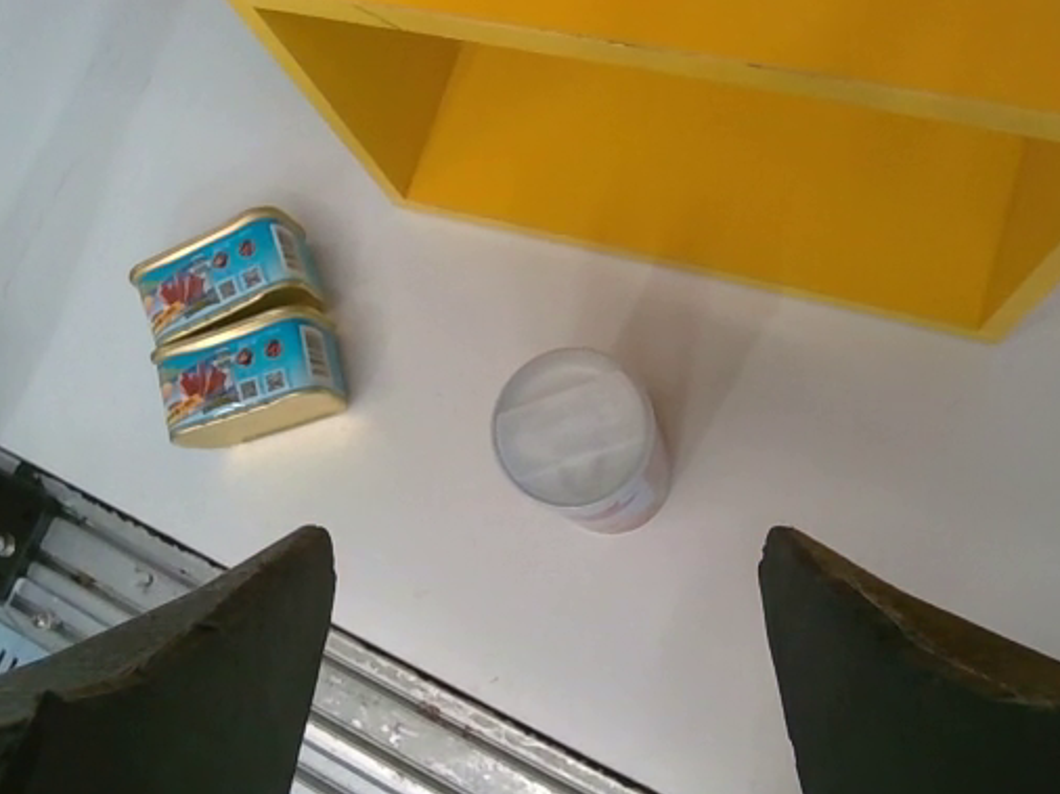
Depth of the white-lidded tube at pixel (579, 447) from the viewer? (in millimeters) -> 322 mm
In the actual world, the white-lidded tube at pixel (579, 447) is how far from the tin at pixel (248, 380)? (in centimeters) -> 21.1 cm
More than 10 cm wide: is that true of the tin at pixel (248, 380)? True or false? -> false
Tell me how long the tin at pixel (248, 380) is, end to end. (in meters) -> 0.096 m
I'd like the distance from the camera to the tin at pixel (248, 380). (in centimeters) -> 43.6 cm
